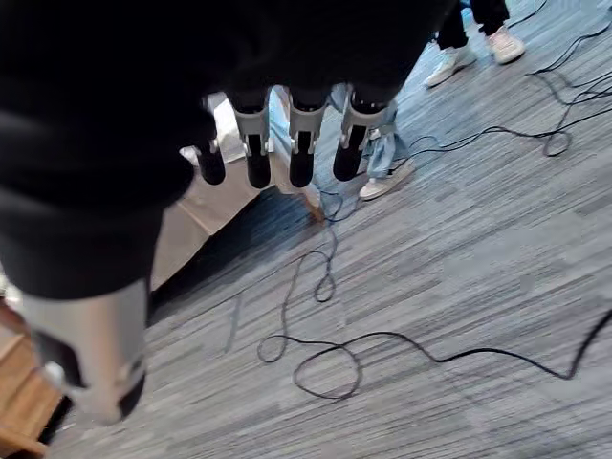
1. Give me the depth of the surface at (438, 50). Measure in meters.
Roughly 1.63 meters
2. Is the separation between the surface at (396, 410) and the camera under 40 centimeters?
No
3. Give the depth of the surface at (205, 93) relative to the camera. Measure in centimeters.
Roughly 6 centimeters
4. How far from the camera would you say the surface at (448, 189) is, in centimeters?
Roughly 97 centimeters
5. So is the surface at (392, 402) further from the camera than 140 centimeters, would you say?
No
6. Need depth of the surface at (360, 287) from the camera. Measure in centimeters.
Roughly 91 centimeters
